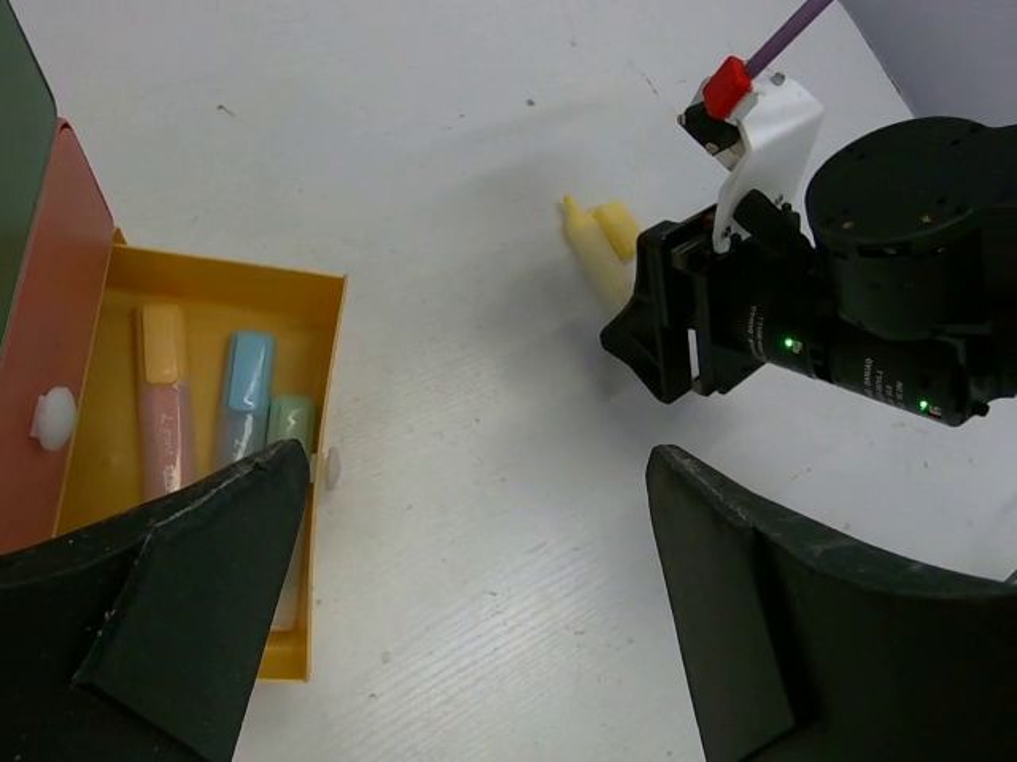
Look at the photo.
nearer to lens (the pink-orange marker located at (164, 396) / the yellow marker located at (591, 245))	the pink-orange marker
length of the yellow cap located at (161, 321)	3.9 cm
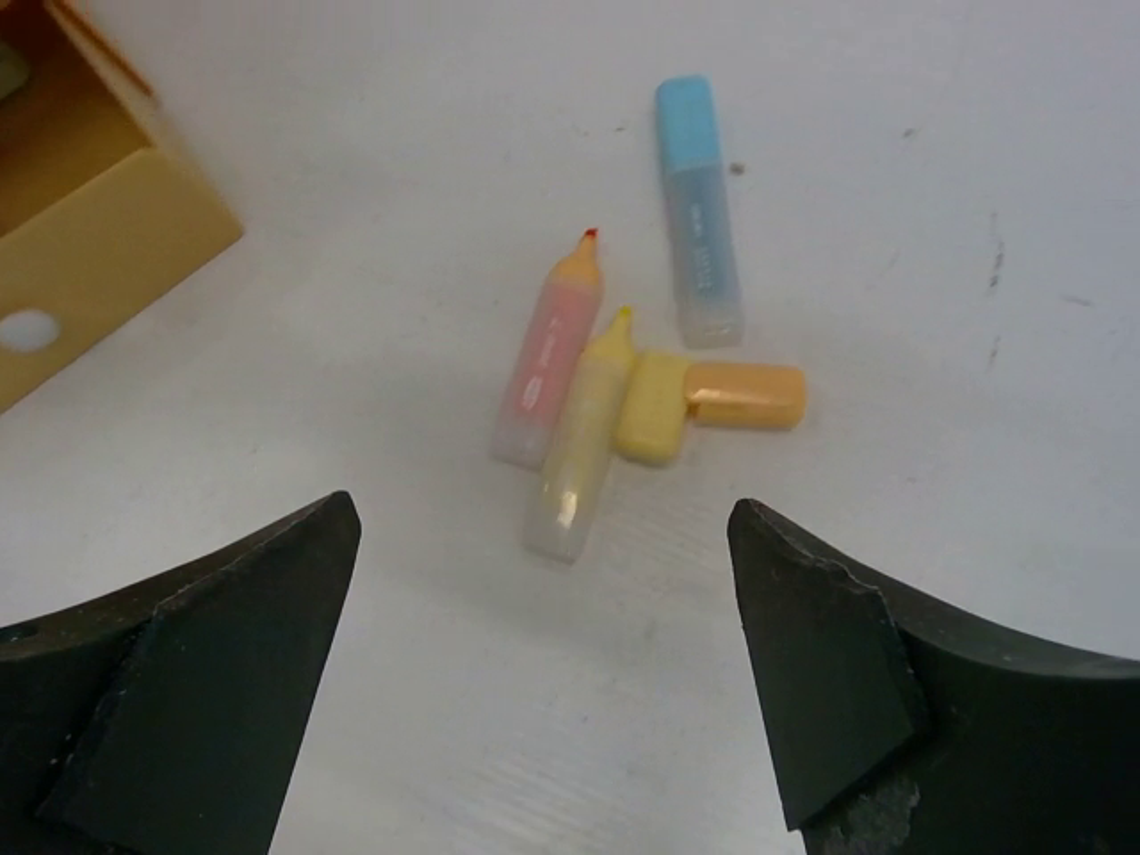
length of the yellow-orange cap located at (725, 392)	4.5 cm
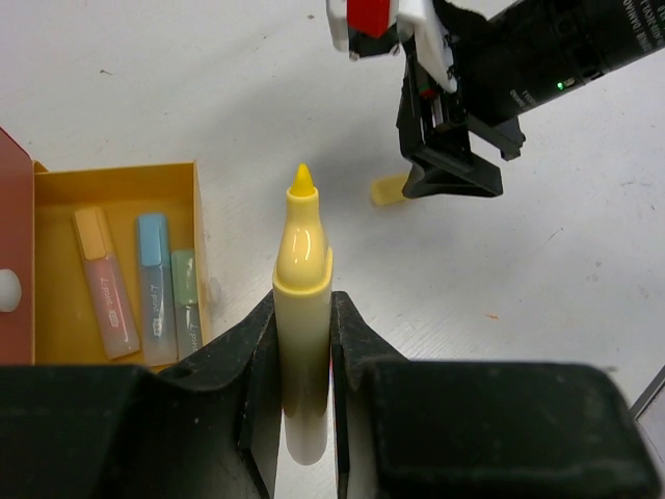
length of the pink-orange marker located at (107, 288)	11.3 cm
